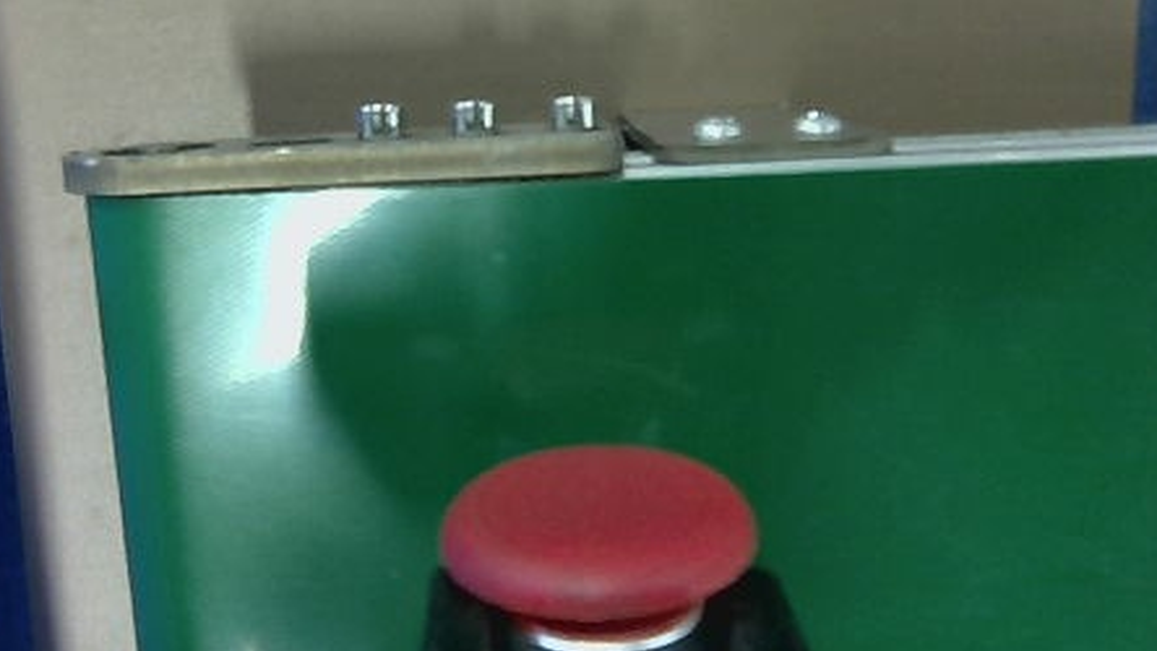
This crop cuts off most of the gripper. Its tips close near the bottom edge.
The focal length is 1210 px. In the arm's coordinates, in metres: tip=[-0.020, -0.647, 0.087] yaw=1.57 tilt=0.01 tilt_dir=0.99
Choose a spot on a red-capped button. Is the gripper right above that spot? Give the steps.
Red-capped button: pixel (577, 535)
Where the gripper would land: (621, 640)
Gap right in the image ≈ -0.006 m
Gap up in the image ≈ 0.023 m
Image right, in the arm's axes = (cos(yaw), sin(yaw)) = (cos(1.57), sin(1.57)) = (0.001, 1.000)
Image up, in the arm's axes = (-sin(yaw), cos(yaw)) = (-1.000, 0.001)
Move = gap right × image right + gap up × image up = -0.006 × (0.001, 1.000) + 0.023 × (-1.000, 0.001) = (-0.023, -0.006) m
New position = tip + move = (-0.020, -0.647) + (-0.023, -0.006) = (-0.043, -0.653) m
Distance to move = √((-0.023)² + (-0.006)²) = 0.024 m
Lined up (within 0.02 m)? 0.024 ≥ 0.02, so no
